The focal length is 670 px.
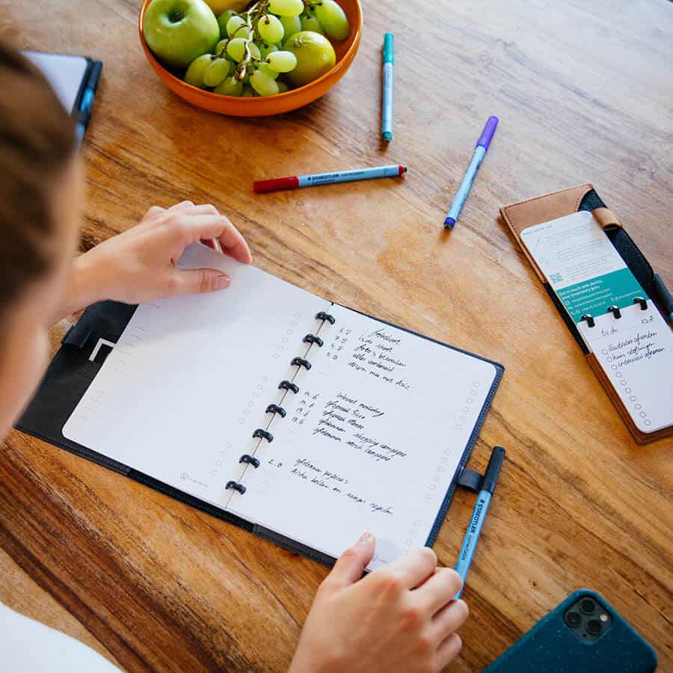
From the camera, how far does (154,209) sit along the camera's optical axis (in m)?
0.89

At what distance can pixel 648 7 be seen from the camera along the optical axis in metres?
1.07

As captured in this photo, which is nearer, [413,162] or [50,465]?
[50,465]

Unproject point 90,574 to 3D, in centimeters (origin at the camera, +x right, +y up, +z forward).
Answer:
(-27, -26, 75)

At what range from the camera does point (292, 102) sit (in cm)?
95

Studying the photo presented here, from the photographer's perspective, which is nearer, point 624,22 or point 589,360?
point 589,360

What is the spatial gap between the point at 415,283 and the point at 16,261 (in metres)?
0.54

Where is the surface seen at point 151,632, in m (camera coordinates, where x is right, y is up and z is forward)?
(-0.20, -0.32, 0.73)

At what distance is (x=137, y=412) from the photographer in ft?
2.65

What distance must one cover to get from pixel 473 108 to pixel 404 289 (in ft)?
1.05

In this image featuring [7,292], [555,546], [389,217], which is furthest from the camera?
[389,217]

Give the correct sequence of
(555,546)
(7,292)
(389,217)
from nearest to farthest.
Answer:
1. (7,292)
2. (555,546)
3. (389,217)

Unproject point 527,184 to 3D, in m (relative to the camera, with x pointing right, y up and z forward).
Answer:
(0.27, 0.21, 0.95)

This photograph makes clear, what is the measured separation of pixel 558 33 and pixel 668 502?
723 millimetres

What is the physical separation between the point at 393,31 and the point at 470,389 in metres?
0.60

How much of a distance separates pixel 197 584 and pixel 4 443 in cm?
29

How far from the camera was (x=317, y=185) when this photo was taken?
3.14ft

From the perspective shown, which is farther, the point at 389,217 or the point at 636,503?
the point at 389,217

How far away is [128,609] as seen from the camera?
733mm

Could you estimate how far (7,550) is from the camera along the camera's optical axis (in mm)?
760

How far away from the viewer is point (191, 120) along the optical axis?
1001 mm

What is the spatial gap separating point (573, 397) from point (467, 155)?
38cm

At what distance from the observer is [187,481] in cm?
77
